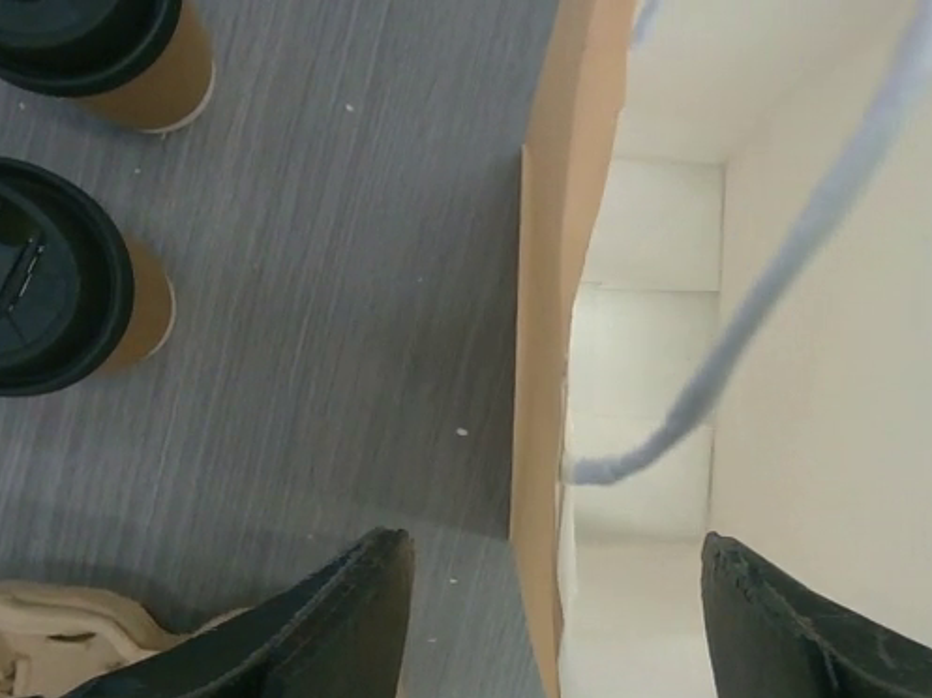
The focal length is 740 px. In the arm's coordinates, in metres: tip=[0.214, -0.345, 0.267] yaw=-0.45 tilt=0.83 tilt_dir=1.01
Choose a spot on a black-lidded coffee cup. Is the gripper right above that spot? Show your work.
Black-lidded coffee cup: at (72, 299)
Where the gripper would land: (506, 465)
Error right in the image ≈ -0.162 m
Error up in the image ≈ 0.069 m
Image right, in the arm's axes = (cos(yaw), sin(yaw)) = (cos(-0.45), sin(-0.45)) = (0.900, -0.435)
Image up, in the arm's axes = (-sin(yaw), cos(yaw)) = (0.435, 0.900)
Move = error right * image right + error up * image up = -0.162 * (0.900, -0.435) + 0.069 * (0.435, 0.900) = (-0.116, 0.133) m
New position = tip + move = (0.214, -0.345) + (-0.116, 0.133) = (0.098, -0.212) m
Length of the move = sqrt((-0.116)^2 + 0.133^2) = 0.176 m
Lined up (within 0.02 m)? 0.176 >= 0.02, so no
